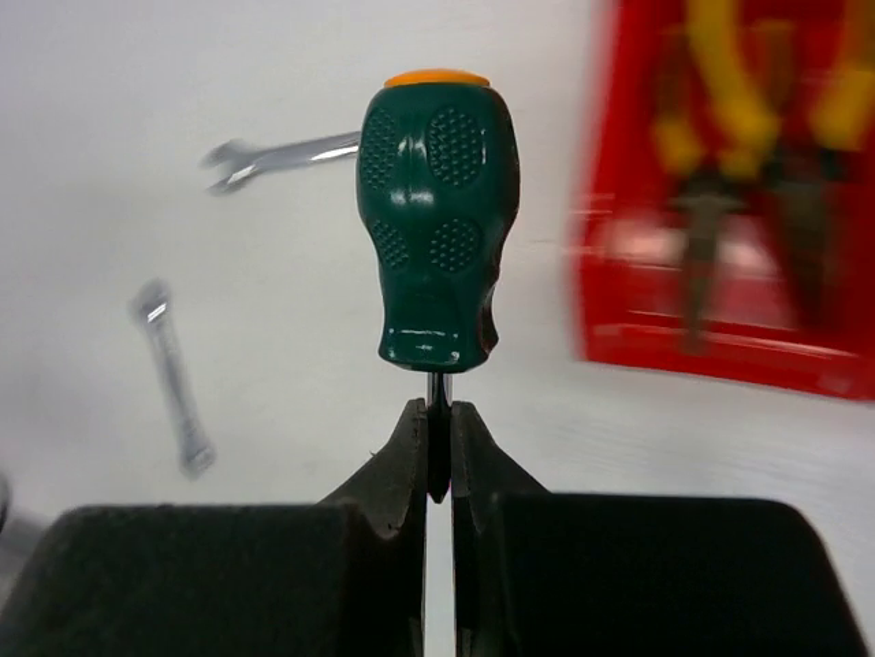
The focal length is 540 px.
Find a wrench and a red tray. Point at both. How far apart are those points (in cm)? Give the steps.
Wrench: at (153, 300), depth ~ 40.7 cm
Red tray: at (626, 236), depth ~ 23.2 cm
Gap in the image plane ~ 30.1 cm
Depth gap = 40.7 - 23.2 = 17.5 cm
Distance = sqrt(gap in the image plane**2 + depth gap**2) = sqrt(30.1**2 + 17.5**2) = 34.8 cm
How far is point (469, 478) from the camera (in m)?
0.091
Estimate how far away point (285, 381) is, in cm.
36.1
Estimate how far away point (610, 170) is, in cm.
21.0
